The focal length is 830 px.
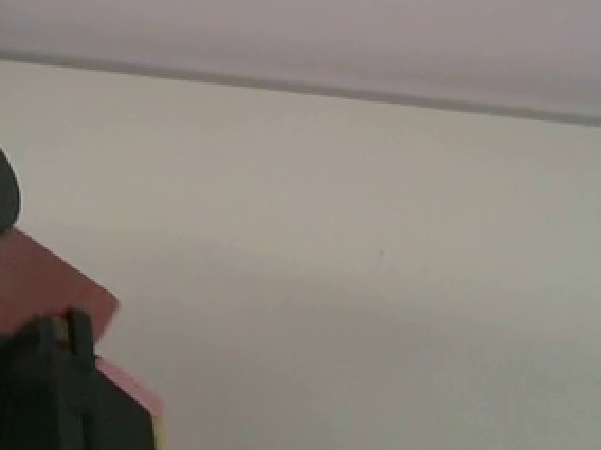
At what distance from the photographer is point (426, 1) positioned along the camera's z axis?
2.129 ft

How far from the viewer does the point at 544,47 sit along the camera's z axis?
63.1 cm

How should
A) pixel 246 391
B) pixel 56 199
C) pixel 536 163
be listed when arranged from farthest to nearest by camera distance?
pixel 56 199 → pixel 536 163 → pixel 246 391

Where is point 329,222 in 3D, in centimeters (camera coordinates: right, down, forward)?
(2.0, -0.3, 57.6)

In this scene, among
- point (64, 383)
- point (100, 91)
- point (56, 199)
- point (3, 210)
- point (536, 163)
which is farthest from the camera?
point (100, 91)

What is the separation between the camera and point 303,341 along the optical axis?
0.498 m

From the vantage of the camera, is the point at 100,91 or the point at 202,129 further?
the point at 100,91

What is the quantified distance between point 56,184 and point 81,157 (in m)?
0.037

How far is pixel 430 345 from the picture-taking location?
1.568ft

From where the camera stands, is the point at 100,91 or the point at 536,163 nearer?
the point at 536,163

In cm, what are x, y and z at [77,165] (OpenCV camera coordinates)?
(-18.6, -5.0, 68.7)

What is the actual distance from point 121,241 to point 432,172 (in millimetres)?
230

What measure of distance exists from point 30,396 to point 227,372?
9.37 inches

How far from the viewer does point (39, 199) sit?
2.165 feet

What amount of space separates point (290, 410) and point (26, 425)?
225mm

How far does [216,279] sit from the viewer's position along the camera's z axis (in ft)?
1.809

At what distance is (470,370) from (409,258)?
9.8 cm

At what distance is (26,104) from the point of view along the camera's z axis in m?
0.785

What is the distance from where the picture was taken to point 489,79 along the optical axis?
2.212ft

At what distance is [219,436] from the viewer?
45.7cm

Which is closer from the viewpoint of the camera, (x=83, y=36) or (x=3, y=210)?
(x=3, y=210)

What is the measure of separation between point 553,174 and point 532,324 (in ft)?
0.462

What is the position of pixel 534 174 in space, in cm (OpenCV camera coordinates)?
(16.4, -3.6, 57.8)
